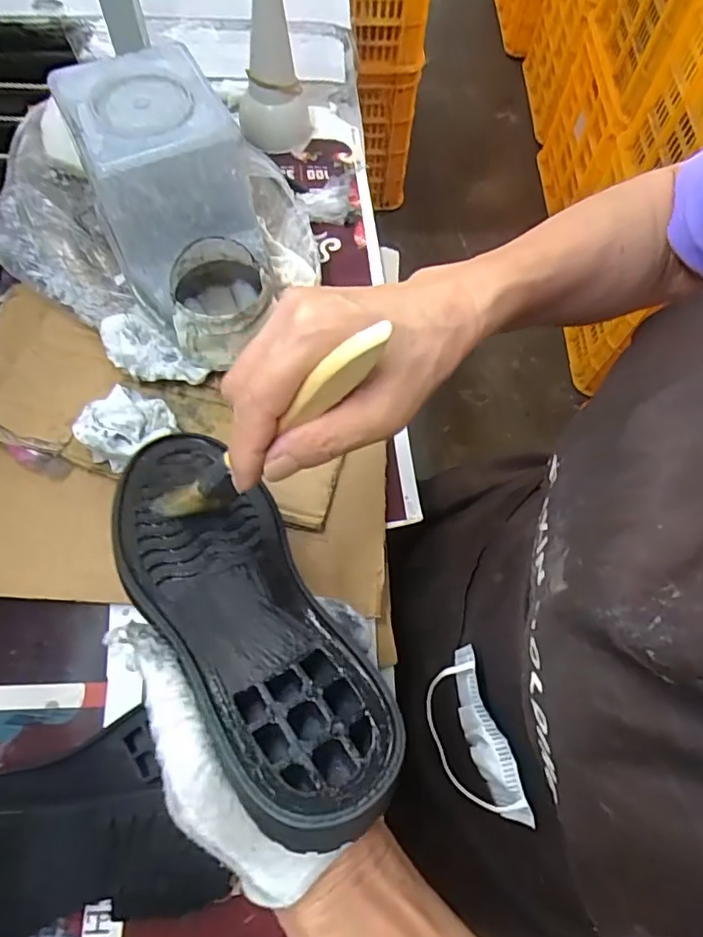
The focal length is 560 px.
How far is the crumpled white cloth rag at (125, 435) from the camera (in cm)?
38.4
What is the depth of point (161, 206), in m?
0.347
